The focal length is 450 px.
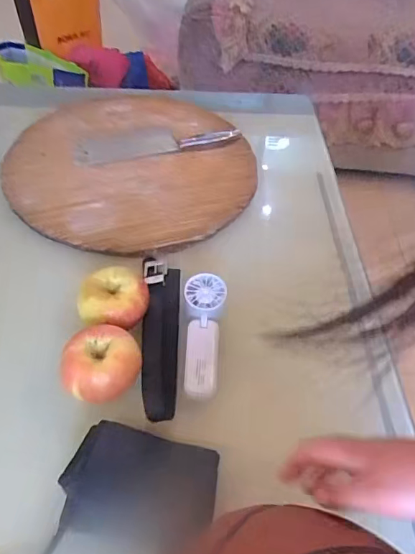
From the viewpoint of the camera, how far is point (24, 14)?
1.570 m

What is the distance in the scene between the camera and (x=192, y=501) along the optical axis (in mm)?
452

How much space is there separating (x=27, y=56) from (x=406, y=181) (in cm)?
130.9

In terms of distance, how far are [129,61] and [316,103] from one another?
64.6 centimetres

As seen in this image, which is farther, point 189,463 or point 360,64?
point 360,64

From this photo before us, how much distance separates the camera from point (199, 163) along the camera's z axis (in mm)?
803

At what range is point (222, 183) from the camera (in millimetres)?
777

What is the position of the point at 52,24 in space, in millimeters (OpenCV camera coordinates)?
(-528, -859, 1559)

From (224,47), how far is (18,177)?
79.9 cm

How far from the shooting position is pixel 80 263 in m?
0.673

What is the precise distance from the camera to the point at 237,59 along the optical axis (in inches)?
51.24

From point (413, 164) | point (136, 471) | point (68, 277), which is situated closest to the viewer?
point (136, 471)

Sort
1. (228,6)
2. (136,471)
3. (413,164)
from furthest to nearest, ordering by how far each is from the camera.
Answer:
(413,164) → (228,6) → (136,471)

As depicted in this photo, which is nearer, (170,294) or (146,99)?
(170,294)

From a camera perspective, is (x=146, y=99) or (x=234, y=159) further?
(x=146, y=99)

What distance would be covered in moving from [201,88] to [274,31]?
265 millimetres

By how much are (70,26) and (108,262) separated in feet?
4.169

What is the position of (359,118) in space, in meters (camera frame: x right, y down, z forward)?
(0.471, -0.492, 1.409)

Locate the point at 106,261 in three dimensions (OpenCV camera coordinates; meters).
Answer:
(-0.149, -0.023, 0.672)

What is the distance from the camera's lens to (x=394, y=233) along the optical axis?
1.641 m

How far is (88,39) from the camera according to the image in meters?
1.591

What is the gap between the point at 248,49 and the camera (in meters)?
1.274

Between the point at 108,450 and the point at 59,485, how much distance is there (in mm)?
54
